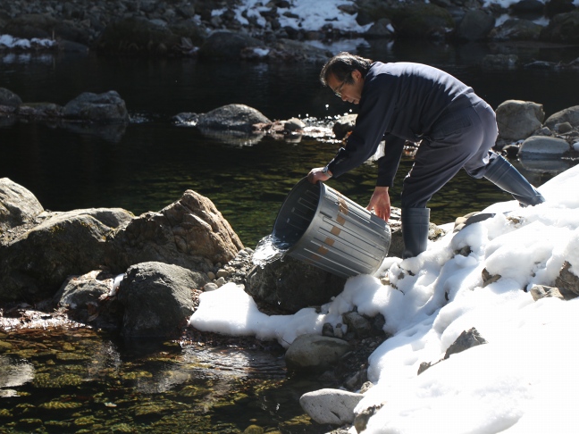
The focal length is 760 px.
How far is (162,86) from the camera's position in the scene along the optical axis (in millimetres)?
26334

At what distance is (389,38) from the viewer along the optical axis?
41689 millimetres

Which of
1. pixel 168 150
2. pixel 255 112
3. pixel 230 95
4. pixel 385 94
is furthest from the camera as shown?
pixel 230 95

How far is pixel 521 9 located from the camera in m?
44.3

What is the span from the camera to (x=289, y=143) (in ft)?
57.1

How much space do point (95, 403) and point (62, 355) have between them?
1.07m

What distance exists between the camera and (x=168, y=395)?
5.50 m

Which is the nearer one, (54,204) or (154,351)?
(154,351)

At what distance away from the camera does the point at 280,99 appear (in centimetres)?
2342

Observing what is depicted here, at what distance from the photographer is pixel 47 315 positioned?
7299 mm

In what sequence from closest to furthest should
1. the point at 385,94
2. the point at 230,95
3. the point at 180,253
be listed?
the point at 385,94 → the point at 180,253 → the point at 230,95

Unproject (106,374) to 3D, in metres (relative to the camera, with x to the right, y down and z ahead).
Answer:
(-1.42, 1.23, 5.91)

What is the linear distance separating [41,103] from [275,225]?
57.1 ft

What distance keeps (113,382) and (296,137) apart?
513 inches

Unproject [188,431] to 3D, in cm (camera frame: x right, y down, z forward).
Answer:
(-66, 140, 495)

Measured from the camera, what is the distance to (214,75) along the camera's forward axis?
96.1 feet

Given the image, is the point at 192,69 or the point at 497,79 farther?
the point at 192,69

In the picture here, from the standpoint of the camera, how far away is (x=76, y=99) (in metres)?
21.3

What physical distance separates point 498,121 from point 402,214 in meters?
11.6

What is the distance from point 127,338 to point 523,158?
10.4 meters

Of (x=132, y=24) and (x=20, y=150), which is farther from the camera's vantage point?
(x=132, y=24)

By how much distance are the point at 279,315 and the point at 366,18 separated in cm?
3860

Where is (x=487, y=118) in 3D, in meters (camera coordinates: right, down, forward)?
(1.51, -0.75, 5.83)
